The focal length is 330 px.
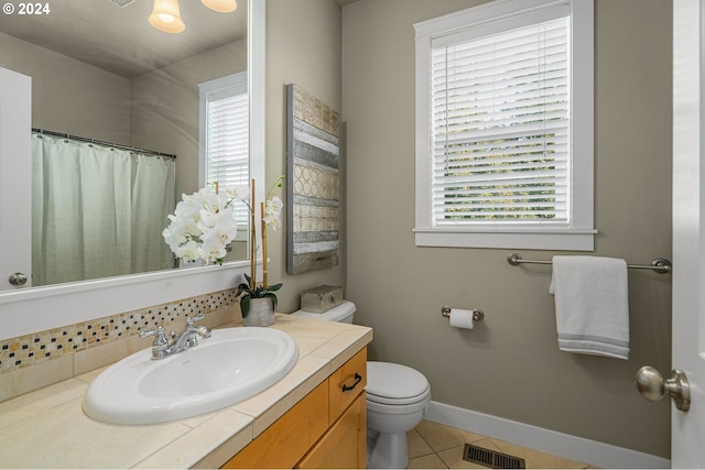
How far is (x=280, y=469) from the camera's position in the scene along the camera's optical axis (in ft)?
2.60

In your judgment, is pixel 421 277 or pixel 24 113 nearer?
pixel 24 113

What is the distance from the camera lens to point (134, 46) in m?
1.08

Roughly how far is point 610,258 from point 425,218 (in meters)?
0.92

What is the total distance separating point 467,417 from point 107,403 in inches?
72.3

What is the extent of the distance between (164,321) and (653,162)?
7.06ft

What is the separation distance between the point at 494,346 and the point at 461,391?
0.34 m

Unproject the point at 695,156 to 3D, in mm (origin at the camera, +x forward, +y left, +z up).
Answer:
(515, -530, 121)

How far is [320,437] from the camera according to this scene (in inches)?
38.3

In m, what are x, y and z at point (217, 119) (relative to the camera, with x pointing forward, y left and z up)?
(1.35, 0.55, 0.47)

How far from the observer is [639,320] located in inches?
62.1

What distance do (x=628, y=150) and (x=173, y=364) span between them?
81.6 inches

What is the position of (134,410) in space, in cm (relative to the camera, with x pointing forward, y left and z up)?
(67, 44, -35)

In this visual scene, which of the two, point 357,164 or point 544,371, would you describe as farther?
point 357,164

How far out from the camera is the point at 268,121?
5.28 feet

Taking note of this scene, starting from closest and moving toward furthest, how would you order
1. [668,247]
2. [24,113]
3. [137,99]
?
[24,113] < [137,99] < [668,247]

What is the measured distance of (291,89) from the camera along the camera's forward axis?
1711mm

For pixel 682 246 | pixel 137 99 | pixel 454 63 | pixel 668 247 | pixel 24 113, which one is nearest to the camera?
pixel 682 246

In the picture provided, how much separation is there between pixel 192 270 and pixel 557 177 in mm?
1766

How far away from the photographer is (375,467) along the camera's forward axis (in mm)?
1616

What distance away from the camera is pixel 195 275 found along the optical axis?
123cm

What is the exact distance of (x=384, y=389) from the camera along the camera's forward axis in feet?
5.15

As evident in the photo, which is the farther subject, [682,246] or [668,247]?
[668,247]
